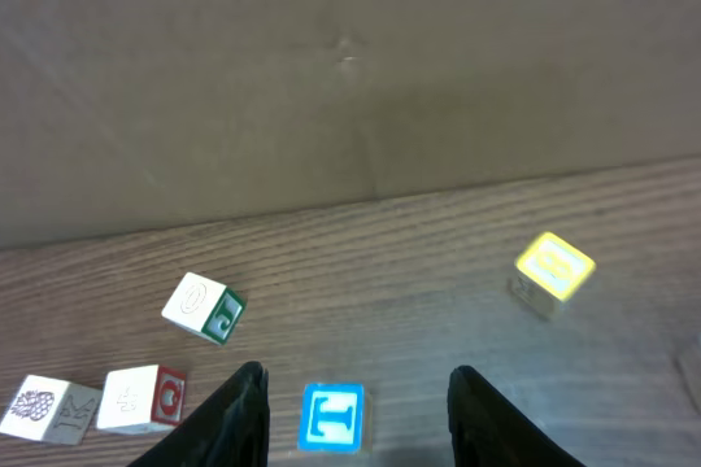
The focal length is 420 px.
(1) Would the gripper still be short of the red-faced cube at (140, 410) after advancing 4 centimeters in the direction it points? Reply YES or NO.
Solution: YES.
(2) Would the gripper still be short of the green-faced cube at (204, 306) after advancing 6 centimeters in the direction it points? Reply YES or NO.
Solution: YES.
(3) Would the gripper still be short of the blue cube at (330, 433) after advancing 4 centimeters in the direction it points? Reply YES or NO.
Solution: YES.
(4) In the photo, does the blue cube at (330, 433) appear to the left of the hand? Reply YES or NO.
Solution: YES.
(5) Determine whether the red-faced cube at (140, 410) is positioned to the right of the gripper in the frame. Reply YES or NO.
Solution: NO.
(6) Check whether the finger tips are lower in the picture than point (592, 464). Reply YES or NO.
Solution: NO.
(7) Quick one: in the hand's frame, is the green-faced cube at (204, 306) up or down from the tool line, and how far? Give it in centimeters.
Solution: 6.8 down
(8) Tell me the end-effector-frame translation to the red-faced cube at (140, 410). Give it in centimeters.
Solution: 11.7 to the left / 10.1 down / 8.4 forward
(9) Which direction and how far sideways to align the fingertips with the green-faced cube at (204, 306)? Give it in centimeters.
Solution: 9.5 to the left
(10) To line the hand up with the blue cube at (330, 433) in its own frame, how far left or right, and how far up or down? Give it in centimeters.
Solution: 1.8 to the left / 9.3 down
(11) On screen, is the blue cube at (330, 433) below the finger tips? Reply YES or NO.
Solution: YES.
